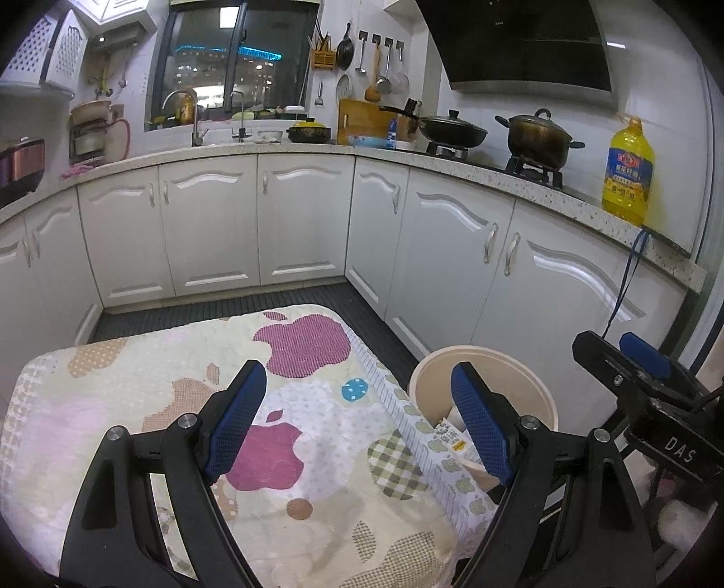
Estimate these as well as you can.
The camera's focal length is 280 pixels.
[request] Depth-wise, the spot at pixel (524, 177) or the spot at pixel (391, 180): which comes first? Tell me briefly.
[reply] The spot at pixel (524, 177), I think.
[request] Which of these two is further from the camera: the spot at pixel (347, 339), the spot at pixel (254, 422)? Answer in a sentence.
[reply] It's the spot at pixel (347, 339).
[request] Please tell me the depth of the spot at pixel (482, 123) as seen from the camera. Answer in a sentence.
[reply] The camera is 112.6 cm from the spot at pixel (482, 123).
[request] From where this photo was taken, how far away is the spot at pixel (385, 517)? Answer in a sentence.
[reply] The spot at pixel (385, 517) sits about 17.8 cm away.
[request] The spot at pixel (432, 273): less than 160 cm from camera?
[reply] Yes
